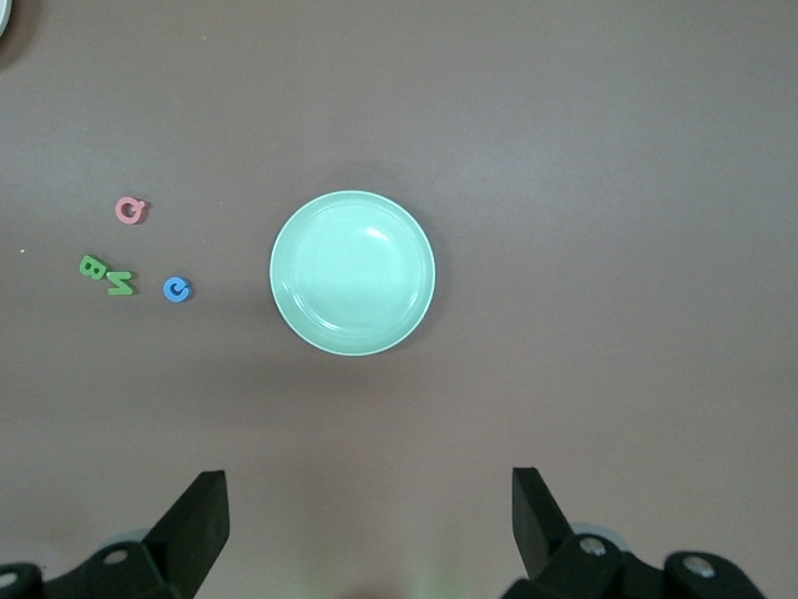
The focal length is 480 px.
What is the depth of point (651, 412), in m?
0.61
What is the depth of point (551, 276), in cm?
59.4
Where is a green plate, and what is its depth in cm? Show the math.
Pixel: (353, 262)
Opposite edges: (352, 191), (352, 355)
Span in pixels = 355 - 191 = 164 px
Real span ≈ 19.7 cm
Distance = focal length * real span / span in pixels = 480 * 19.7 / 164 = 57.7 cm
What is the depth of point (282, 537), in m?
0.66
